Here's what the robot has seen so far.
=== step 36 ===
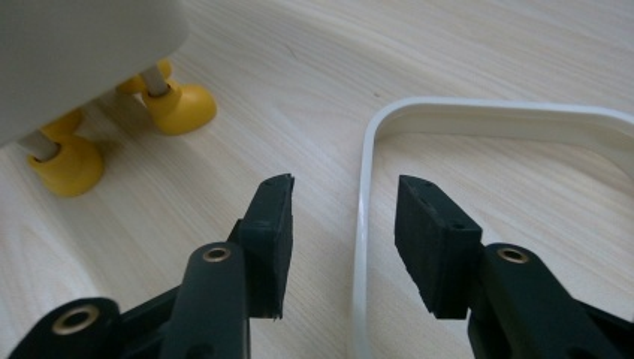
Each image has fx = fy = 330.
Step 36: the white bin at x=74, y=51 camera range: 0.137 metres
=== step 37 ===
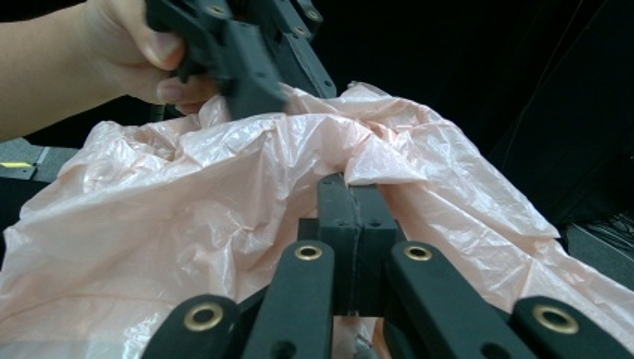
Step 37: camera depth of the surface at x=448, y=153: 0.145 metres
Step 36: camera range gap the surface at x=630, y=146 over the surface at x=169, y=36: 0.044 metres
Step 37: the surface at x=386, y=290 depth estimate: 0.083 metres
